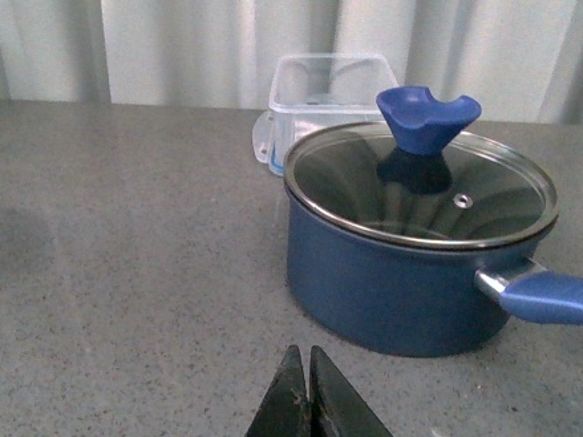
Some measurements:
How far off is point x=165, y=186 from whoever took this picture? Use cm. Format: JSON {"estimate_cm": 52.1}
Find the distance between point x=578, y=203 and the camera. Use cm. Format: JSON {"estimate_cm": 53.3}
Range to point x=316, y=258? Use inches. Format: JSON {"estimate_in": 13.0}
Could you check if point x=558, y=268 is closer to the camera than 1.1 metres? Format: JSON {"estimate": true}
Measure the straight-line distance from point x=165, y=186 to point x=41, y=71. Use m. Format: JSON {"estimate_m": 0.335}
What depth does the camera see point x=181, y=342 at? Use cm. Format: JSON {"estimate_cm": 33.5}
